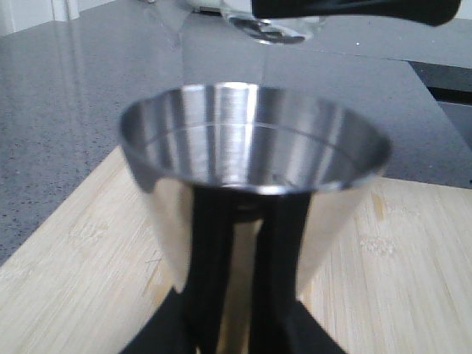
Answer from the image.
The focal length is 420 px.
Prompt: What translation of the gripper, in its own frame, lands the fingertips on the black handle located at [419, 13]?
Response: 6.8cm to the right / 7.7cm up / 6.5cm forward

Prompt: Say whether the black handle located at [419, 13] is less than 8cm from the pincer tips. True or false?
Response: False

